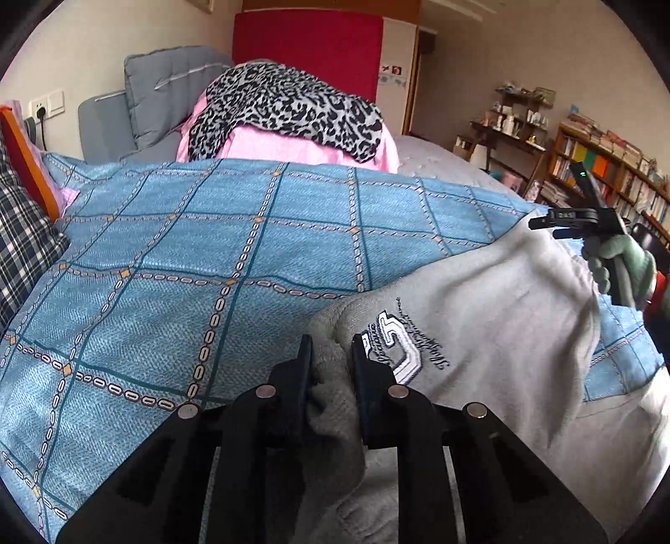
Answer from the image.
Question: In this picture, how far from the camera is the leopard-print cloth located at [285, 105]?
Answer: Approx. 68.0 centimetres

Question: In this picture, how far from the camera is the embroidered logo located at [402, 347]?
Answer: Approx. 18.9 centimetres

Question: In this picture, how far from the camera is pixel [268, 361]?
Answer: Approx. 17.8 centimetres

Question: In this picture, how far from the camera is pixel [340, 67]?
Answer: Approx. 235.9 centimetres

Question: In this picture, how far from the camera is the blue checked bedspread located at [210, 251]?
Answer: Approx. 26.4 centimetres

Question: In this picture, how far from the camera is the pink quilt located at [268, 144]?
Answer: Approx. 70.4 centimetres

